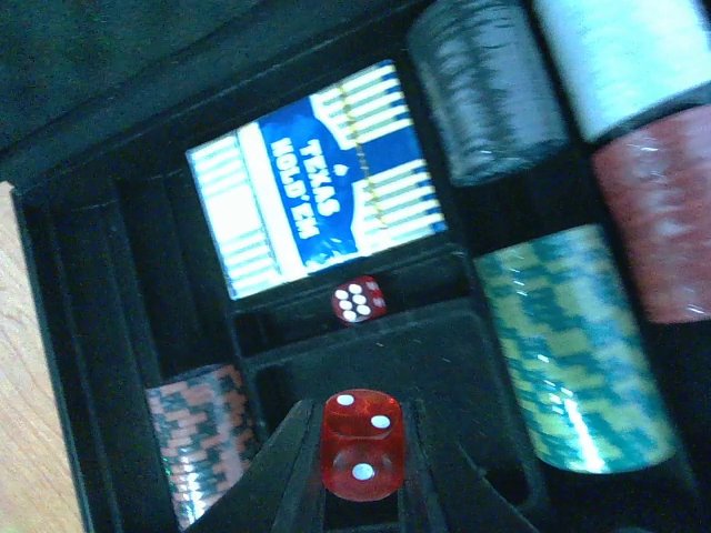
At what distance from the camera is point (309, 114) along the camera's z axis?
0.539 feet

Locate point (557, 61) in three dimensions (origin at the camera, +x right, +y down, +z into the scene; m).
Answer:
(0.064, -0.065, 0.137)

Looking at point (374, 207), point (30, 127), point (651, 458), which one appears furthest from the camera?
point (30, 127)

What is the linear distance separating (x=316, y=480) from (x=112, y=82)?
0.18 meters

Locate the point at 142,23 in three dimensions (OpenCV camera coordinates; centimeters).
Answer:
(-7.8, -8.9, 15.8)

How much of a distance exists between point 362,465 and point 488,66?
0.12 metres

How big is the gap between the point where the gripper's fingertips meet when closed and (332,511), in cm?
10.8

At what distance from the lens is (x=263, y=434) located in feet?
0.59

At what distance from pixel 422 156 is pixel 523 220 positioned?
44 mm

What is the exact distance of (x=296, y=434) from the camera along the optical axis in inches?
2.83

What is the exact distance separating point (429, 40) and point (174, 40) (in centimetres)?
9.7

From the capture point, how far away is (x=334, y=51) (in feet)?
0.51

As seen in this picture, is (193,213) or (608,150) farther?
(193,213)

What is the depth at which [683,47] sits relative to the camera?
11.8 cm

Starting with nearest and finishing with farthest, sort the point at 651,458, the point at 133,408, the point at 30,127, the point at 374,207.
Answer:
the point at 651,458 → the point at 374,207 → the point at 30,127 → the point at 133,408

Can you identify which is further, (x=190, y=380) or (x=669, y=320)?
(x=190, y=380)

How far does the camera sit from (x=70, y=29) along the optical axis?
15.5 centimetres

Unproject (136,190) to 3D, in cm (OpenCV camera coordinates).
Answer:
(-10.4, -3.6, 20.5)

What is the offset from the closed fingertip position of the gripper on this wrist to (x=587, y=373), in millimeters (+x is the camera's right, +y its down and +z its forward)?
(64, -3, 27)

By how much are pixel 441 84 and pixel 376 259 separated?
6.5 cm

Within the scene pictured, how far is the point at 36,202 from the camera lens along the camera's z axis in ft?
0.69

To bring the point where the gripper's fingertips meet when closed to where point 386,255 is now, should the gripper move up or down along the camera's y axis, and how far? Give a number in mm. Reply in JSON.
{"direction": "up", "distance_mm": 38}

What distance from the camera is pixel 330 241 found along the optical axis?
6.49 inches

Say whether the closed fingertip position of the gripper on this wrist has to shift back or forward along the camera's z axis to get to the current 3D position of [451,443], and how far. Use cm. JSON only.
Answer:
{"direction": "back", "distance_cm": 2.6}

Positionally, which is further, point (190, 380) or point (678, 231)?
point (190, 380)

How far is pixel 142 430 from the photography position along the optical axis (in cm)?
21.0
